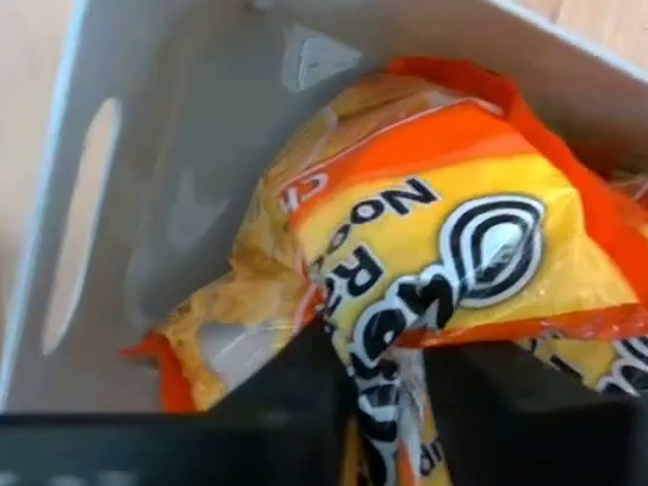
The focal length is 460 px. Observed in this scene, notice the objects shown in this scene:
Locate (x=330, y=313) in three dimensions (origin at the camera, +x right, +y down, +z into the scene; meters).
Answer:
(0.001, 0.012, 0.076)

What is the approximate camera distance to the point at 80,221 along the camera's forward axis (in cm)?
15.5

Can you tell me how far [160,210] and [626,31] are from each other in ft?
0.585

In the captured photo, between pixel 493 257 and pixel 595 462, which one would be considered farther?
pixel 493 257

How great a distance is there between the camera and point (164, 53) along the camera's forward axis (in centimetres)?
12.9

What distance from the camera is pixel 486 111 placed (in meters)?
0.090

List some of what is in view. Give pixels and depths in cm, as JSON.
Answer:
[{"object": "orange noodle packet", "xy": [454, 269], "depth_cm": 7.3}]

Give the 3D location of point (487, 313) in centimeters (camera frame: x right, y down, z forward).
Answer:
(2.7, 1.1, 7.4)

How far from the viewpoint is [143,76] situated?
0.425 feet

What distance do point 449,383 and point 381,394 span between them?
0.013 metres

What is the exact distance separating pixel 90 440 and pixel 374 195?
60mm

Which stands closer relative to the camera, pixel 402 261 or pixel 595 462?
pixel 595 462

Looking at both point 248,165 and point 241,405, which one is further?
point 248,165

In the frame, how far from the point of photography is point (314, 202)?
8.9 cm

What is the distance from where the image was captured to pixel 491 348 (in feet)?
0.243

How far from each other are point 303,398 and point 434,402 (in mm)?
34

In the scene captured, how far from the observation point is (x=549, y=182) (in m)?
0.077

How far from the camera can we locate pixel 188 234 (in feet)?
0.525
